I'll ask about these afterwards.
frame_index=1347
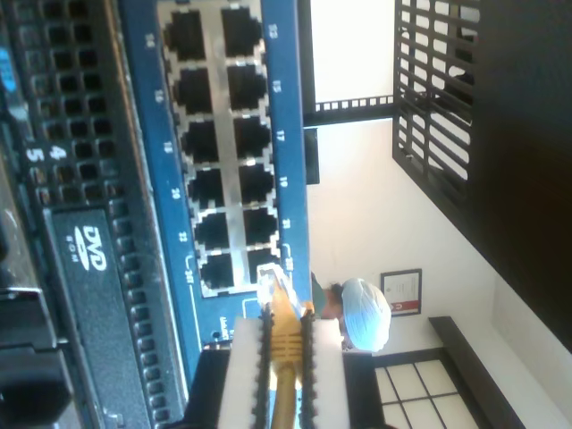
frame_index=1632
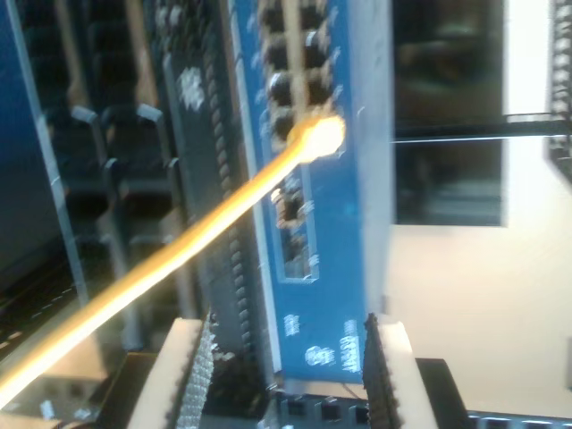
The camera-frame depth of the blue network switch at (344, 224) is 22.7cm.
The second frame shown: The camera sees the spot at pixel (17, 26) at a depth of 21.2cm.
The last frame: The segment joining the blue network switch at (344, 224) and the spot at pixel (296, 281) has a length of 3.5cm.
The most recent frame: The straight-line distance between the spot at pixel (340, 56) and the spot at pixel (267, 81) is 3.0cm.
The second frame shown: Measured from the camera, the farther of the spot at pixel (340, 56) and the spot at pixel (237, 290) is the spot at pixel (237, 290).
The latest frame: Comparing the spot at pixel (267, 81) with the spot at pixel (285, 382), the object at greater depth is the spot at pixel (285, 382).
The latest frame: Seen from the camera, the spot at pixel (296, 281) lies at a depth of 24.0cm.
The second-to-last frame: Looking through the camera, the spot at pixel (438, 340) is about 401.9cm away.
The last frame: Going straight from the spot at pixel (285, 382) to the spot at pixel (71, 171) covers 13.5cm.
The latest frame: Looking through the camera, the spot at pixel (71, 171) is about 23.1cm away.
